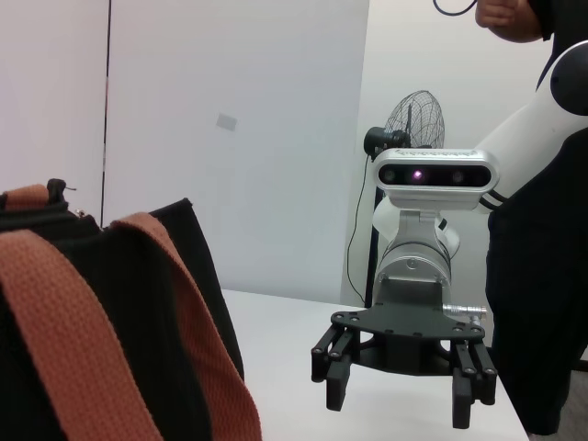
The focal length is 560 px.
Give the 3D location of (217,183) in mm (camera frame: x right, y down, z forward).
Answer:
(-113, -64, 897)

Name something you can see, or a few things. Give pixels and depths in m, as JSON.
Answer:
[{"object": "bag", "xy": [139, 349], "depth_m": 0.202}, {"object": "fan", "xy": [418, 124], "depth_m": 2.537}]

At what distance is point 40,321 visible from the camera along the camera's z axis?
149 mm

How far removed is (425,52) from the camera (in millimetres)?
2480

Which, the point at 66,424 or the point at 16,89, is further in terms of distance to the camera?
the point at 16,89

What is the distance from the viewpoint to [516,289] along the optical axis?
1.031 metres

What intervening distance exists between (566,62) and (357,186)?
1.921 metres

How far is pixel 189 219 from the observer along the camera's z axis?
241mm

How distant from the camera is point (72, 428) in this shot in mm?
154

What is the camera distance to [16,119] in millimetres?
688

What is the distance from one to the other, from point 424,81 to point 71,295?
8.277 ft

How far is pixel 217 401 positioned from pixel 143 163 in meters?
0.723

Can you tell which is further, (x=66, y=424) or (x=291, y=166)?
(x=291, y=166)

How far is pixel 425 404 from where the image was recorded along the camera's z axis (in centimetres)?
58.4

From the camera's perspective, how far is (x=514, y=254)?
1029 mm

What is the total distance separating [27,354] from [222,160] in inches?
29.75

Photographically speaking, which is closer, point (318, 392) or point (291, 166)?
point (318, 392)

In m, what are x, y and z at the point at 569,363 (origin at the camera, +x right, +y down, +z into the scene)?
(0.506, 0.253, 1.017)
